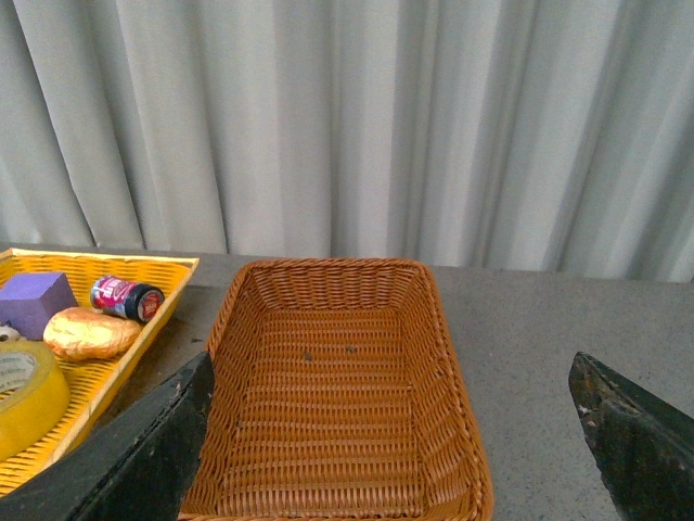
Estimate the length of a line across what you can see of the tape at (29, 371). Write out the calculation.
Physical size ≈ 10.2 cm
Edges: (34, 342), (34, 442)
Size in the image = 442 - 342 = 100 px
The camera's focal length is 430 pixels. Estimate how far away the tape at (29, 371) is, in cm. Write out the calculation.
Distance = focal length × physical size / size in the image = 430 × 10.2 / 100 = 43.9 cm
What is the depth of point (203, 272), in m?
0.678
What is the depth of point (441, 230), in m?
0.686
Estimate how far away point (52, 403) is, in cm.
40.9
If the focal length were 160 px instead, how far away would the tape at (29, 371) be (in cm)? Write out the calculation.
Distance = focal length × physical size / size in the image = 160 × 10.2 / 100 = 16.3 cm
